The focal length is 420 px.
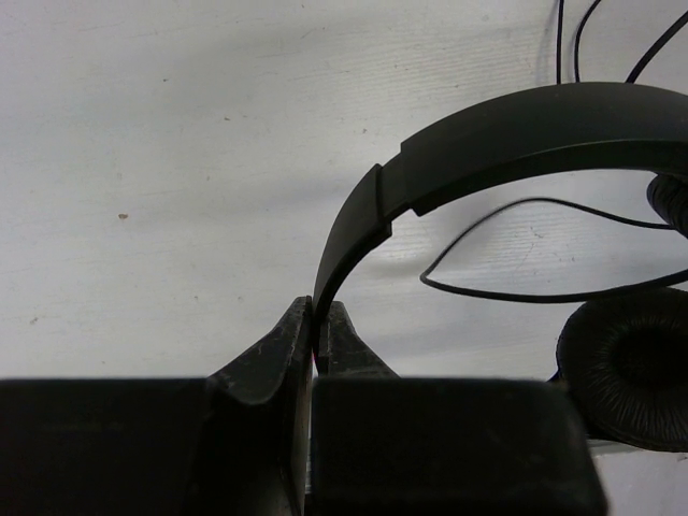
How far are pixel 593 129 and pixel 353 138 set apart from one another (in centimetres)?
22.5

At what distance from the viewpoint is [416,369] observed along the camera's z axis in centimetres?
34.1

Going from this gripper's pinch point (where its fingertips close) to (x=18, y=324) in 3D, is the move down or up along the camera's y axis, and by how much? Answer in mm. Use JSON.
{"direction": "down", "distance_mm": 33}

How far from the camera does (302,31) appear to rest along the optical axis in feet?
0.898

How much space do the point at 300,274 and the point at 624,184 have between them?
24.2 centimetres

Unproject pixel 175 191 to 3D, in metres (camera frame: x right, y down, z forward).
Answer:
(-0.116, -0.051, 0.305)

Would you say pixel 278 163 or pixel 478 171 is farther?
pixel 278 163

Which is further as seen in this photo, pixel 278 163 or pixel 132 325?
pixel 132 325

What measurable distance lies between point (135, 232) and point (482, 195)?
25.5 centimetres

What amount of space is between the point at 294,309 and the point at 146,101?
0.756 feet

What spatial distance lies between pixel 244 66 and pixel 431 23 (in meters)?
0.126

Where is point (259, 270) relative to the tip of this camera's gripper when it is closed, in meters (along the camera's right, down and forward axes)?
(-0.052, -0.010, 0.170)

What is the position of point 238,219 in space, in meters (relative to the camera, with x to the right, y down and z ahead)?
(-0.072, -0.031, 0.309)

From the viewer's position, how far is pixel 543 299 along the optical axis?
32.2 cm

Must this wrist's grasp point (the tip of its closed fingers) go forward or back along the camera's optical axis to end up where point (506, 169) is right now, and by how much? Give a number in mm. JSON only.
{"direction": "back", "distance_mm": 69}

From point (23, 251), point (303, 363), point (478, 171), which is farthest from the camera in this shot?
point (23, 251)

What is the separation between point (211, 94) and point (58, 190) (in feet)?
0.443

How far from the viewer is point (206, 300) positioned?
0.328 metres

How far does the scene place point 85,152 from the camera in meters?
0.298

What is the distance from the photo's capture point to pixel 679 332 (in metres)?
0.167

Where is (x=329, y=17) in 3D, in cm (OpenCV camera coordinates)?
(-0.4, -15.8, 27.1)

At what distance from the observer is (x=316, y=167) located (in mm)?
298

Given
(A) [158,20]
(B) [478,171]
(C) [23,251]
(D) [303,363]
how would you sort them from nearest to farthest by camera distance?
(B) [478,171], (D) [303,363], (A) [158,20], (C) [23,251]

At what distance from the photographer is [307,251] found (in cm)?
31.5

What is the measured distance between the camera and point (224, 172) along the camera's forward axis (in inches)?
11.82

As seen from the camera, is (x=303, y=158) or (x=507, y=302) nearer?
(x=303, y=158)

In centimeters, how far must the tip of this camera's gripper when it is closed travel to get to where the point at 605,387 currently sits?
12.2
